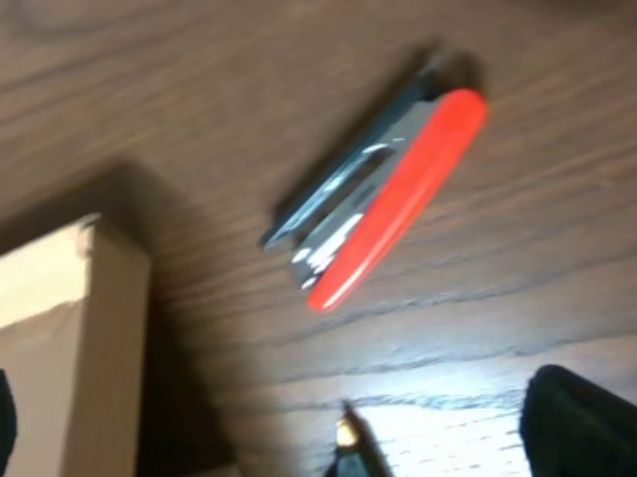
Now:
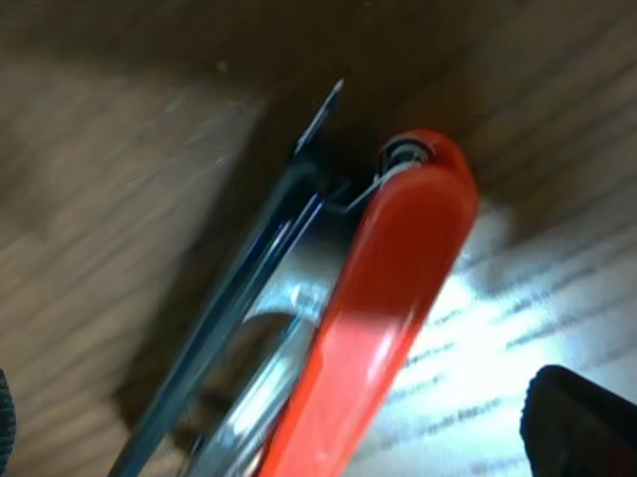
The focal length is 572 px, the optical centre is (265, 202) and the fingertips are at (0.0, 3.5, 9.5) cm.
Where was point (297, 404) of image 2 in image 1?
[376, 200]
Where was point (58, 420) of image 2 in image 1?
[235, 217]
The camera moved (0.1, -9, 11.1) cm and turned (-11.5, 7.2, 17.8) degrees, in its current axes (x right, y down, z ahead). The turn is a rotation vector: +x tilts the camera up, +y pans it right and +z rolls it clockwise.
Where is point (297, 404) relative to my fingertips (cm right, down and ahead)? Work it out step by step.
In image 1: (376, 200)
Lens distortion: small
Without the rotation = (376, 200) rotated by (11.5, -7.2, -17.8) degrees = (282, 63)
Disparity in y = 63 − 404 = -341 px
Pixels from centre = 63 − 202 = -139 px
Depth = (focal length × move down − pixels from centre × move ahead) / disparity = (572 × (-9) − (-139) × 11.1) / (-341) = (-5148 − (-1542.9)) / (-341) = -3605.1 / (-341) = 10.6 cm
Right of the camera = (x − centre x) × depth / focal length = (297 − 265) × 10.6 / 572 = 0.6 cm
Down from the camera = (y − centre y) × depth / focal length = (404 − 202) × 10.6 / 572 = 3.7 cm
Offset = (right, down, depth) − fingertips = (0.6, 3.7, 10.6) − (0.0, 3.5, 9.5) = (0.6, 0.2, 1.1) cm
Between the fingers? maybe
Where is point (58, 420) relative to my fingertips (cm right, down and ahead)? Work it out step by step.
In image 1: (235, 217)
Lens distortion: small
Without the rotation = (235, 217) rotated by (11.5, -7.2, -17.8) degrees = (150, 122)
Disparity in y = 122 − 420 = -298 px
Pixels from centre = 122 − 202 = -80 px
Depth = (focal length × move down − pixels from centre × move ahead) / disparity = (572 × (-9) − (-80) × 11.1) / (-298) = (-5148 − (-888)) / (-298) = -4260 / (-298) = 14.3 cm
Right of the camera = (x − centre x) × depth / focal length = (58 − 265) × 14.3 / 572 = -5.2 cm
Down from the camera = (y − centre y) × depth / focal length = (420 − 202) × 14.3 / 572 = 5.5 cm
Offset = (right, down, depth) − fingertips = (-5.2, 5.5, 14.3) − (0.0, 3.5, 9.5) = (-5.2, 2.0, 4.8) cm
Between the fingers? no
